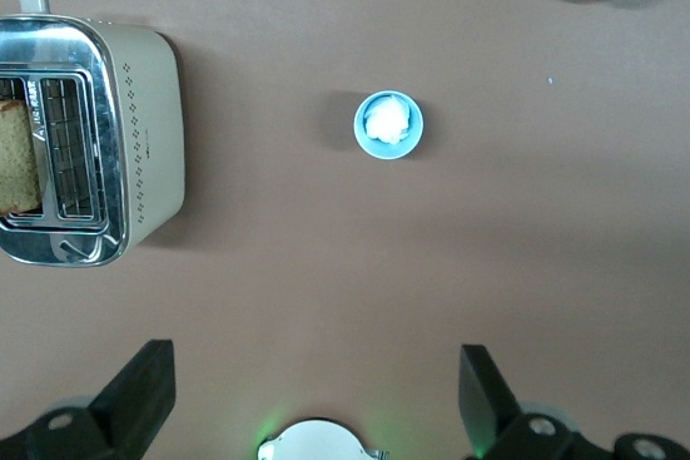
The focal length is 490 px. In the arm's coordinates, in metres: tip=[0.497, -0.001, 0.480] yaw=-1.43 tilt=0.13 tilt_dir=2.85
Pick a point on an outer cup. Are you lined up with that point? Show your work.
Outer cup: pixel (385, 151)
Going straight down, the gripper lands at: (360, 157)
Offset right in the picture: about 0.031 m
Offset up in the picture: about 0.018 m
Picture right, in the arm's axes = (cos(yaw), sin(yaw)) = (cos(-1.43), sin(-1.43)) = (0.140, -0.990)
Picture up, in the arm's axes = (-sin(yaw), cos(yaw)) = (0.990, 0.140)
Move = offset right * picture right + offset up * picture up = 0.031 * (0.140, -0.990) + 0.018 * (0.990, 0.140) = (0.022, -0.028) m
Target = tip + move = (0.497, -0.001) + (0.022, -0.028) = (0.519, -0.029) m
Length of the move = sqrt(0.022^2 + (-0.028)^2) = 0.036 m
Lined up (within 0.02 m)? 0.036 >= 0.02, so no
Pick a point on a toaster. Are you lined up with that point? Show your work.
Toaster: pixel (98, 87)
Going straight down, the gripper lands at: (360, 157)
Offset right in the picture: about -0.241 m
Offset up in the picture: about 0.099 m
Picture right, in the arm's axes = (cos(yaw), sin(yaw)) = (cos(-1.43), sin(-1.43)) = (0.140, -0.990)
Picture up, in the arm's axes = (-sin(yaw), cos(yaw)) = (0.990, 0.140)
Move = offset right * picture right + offset up * picture up = -0.241 * (0.140, -0.990) + 0.099 * (0.990, 0.140) = (0.064, 0.252) m
Target = tip + move = (0.497, -0.001) + (0.064, 0.252) = (0.561, 0.251) m
Length of the move = sqrt(0.064^2 + 0.252^2) = 0.260 m
Lined up (within 0.02 m)? 0.260 >= 0.02, so no
